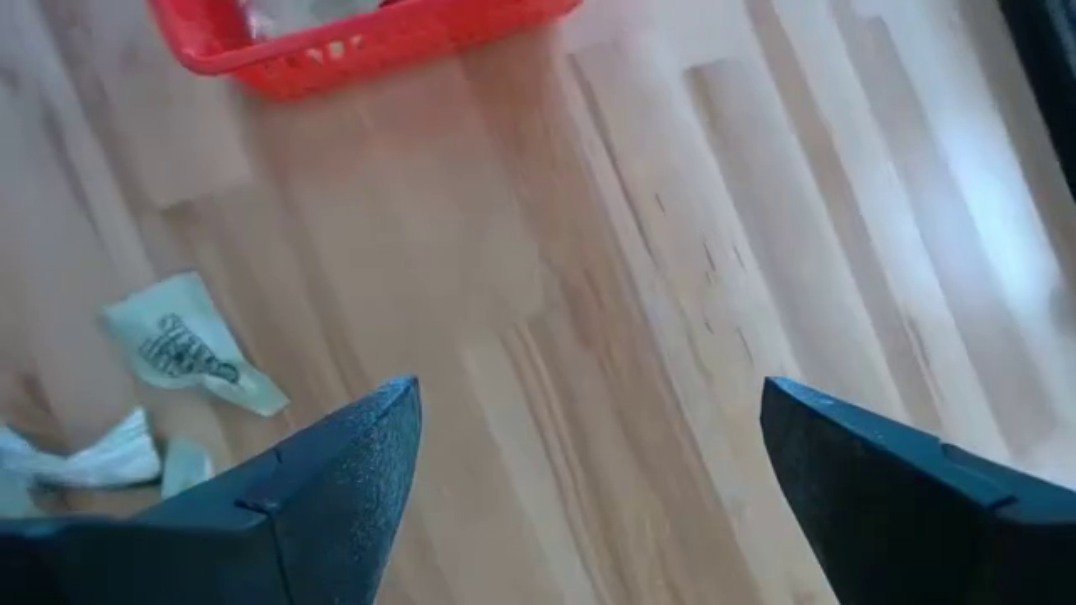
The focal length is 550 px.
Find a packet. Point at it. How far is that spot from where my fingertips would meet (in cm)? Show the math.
Where the fingertips would meet: pixel (595, 397), depth ≈ 10.9 cm
Packet: pixel (165, 326), depth ≈ 18.6 cm
Forward = object depth - fingertip depth = 18.6 - 10.9 = 7.7 cm
Right of the fingertips ≈ -14.1 cm
Down from the fingertips ≈ -1.1 cm
Total distance = √(forward² + right² + down²) = √(7.7² + (-14.1)² + (-1.1)²) = 16.1 cm
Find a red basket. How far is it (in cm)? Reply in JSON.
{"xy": [290, 66], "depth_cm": 16.4}
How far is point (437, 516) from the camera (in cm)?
20.3
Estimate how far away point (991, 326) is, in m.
0.264
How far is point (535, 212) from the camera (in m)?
0.219
